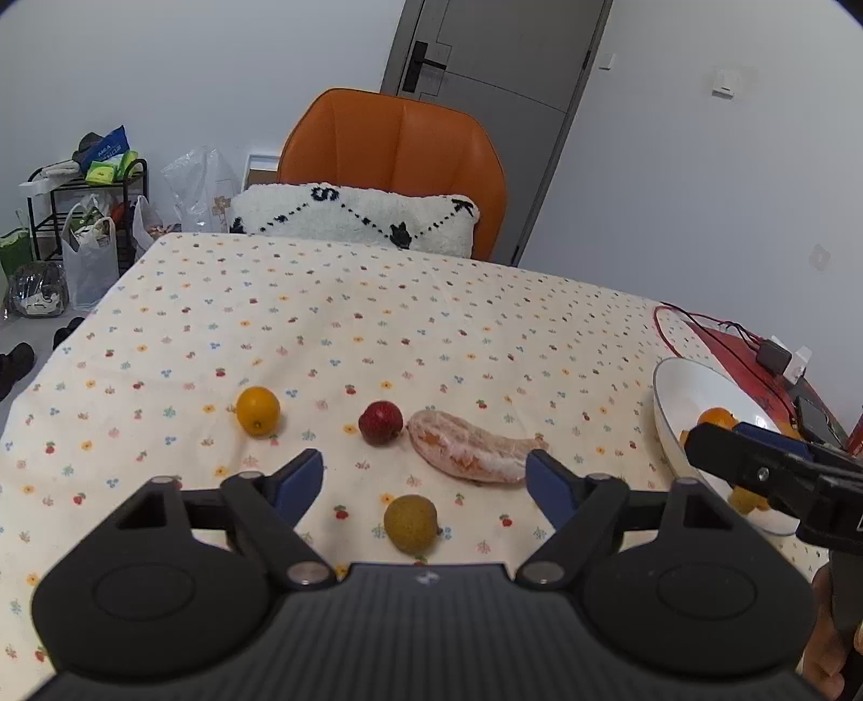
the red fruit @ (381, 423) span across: 2.6 cm.
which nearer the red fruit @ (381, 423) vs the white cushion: The red fruit.
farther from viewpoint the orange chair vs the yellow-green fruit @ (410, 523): The orange chair.
